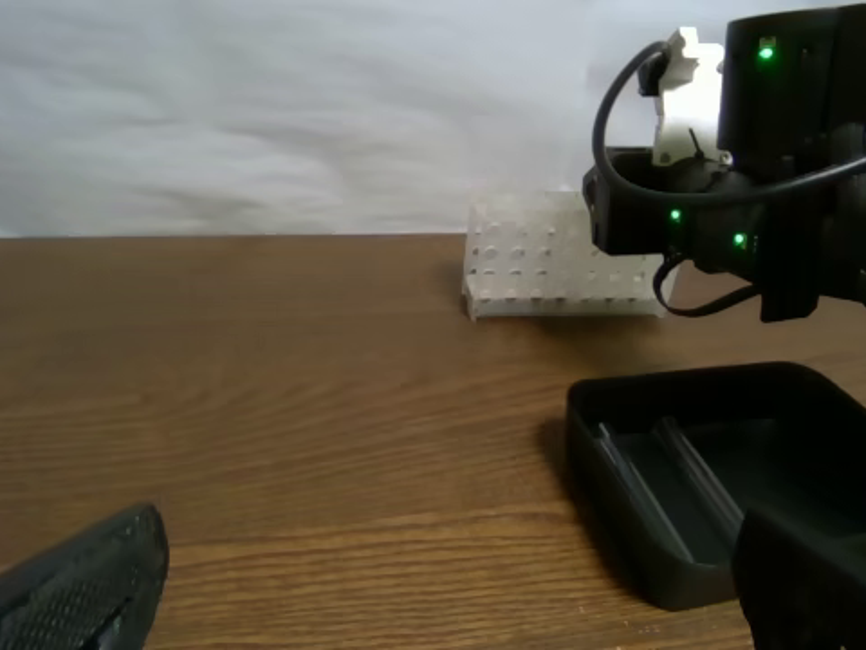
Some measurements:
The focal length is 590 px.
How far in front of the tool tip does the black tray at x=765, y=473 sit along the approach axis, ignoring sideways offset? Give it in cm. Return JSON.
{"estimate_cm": 22.3}
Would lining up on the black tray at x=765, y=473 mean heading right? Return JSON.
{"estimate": true}
